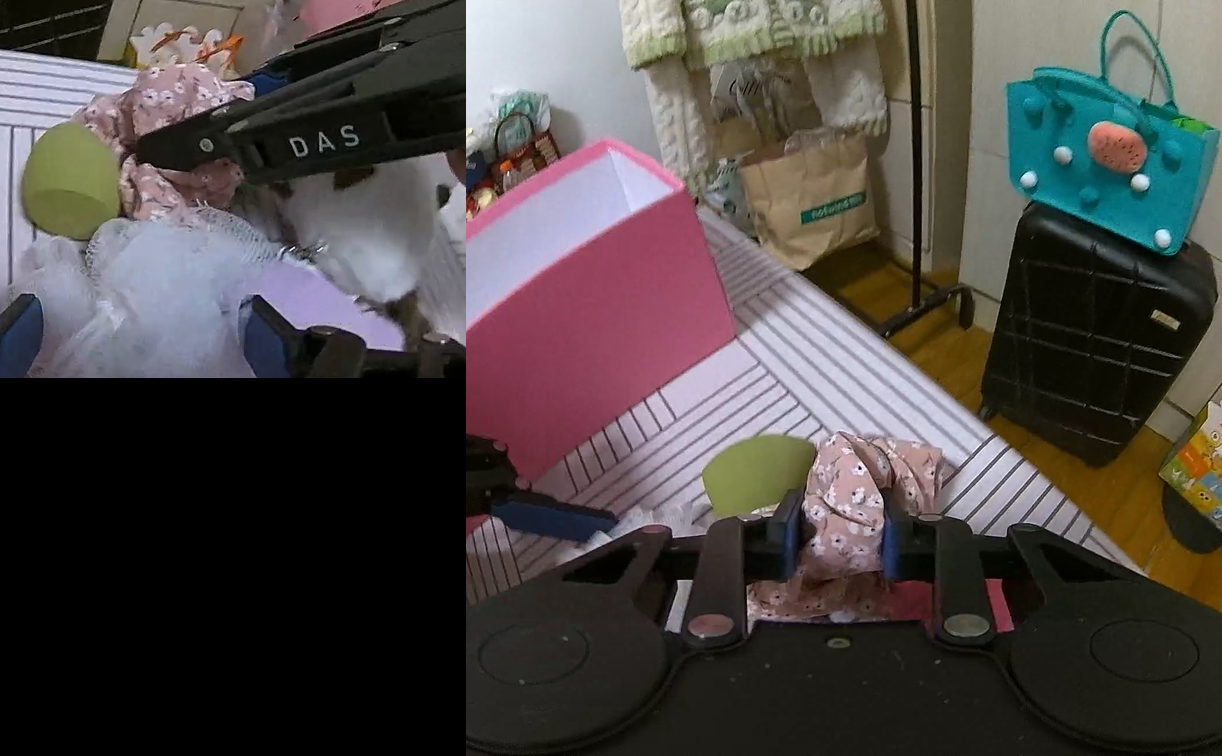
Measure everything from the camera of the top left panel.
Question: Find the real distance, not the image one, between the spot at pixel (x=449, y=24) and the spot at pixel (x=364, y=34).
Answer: 4.7 centimetres

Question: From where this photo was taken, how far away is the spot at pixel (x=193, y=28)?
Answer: 114.0 centimetres

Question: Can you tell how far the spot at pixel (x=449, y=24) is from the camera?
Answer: 15.0 centimetres

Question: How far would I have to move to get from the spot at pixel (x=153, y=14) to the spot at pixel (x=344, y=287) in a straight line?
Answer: 96.9 centimetres

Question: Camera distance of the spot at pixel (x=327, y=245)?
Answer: 22.7 centimetres

